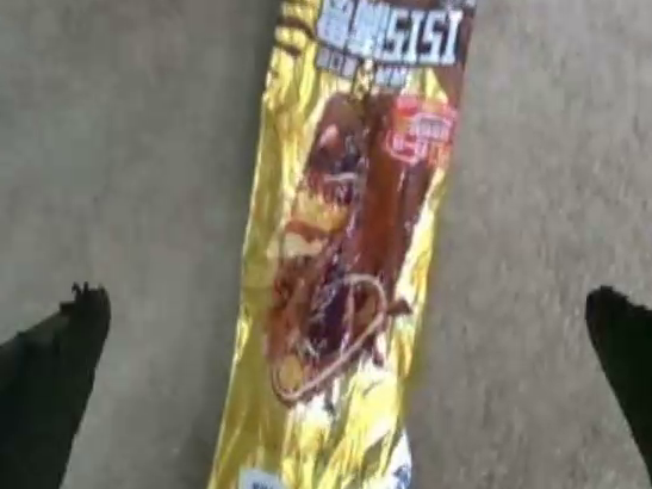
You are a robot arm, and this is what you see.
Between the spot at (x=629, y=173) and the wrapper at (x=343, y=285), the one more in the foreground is the wrapper at (x=343, y=285).
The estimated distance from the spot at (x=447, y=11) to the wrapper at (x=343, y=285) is 9 centimeters.
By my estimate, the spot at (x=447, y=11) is 23 centimeters from the camera.
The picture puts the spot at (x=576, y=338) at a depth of 23 centimeters.
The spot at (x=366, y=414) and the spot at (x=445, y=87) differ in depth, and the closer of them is the spot at (x=366, y=414).
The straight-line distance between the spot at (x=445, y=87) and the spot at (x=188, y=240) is 10 centimeters.
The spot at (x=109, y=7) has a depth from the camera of 22 centimeters.
